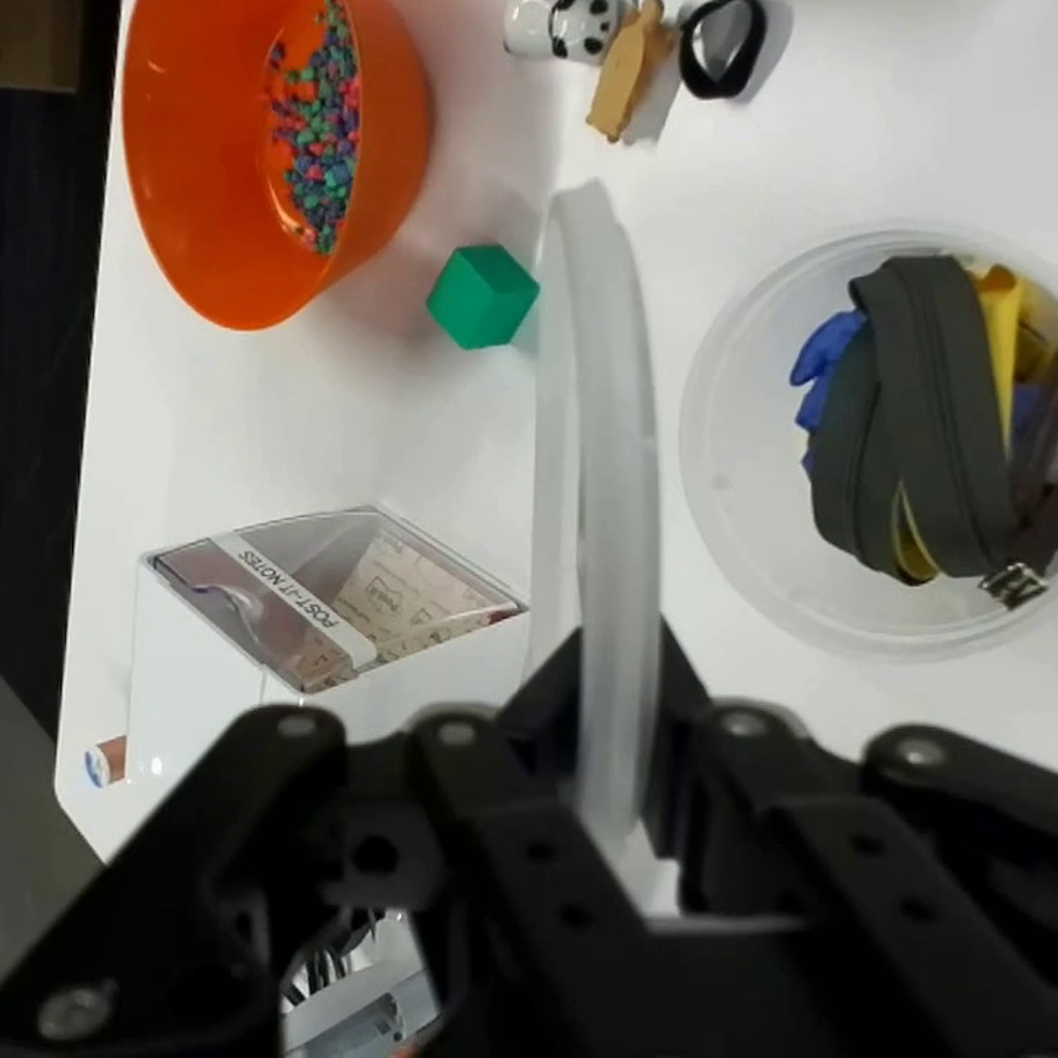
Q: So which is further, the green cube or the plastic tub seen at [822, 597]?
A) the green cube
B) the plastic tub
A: A
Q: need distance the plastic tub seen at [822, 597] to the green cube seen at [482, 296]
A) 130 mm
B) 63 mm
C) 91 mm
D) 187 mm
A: D
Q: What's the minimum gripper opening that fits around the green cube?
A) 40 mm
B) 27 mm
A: A
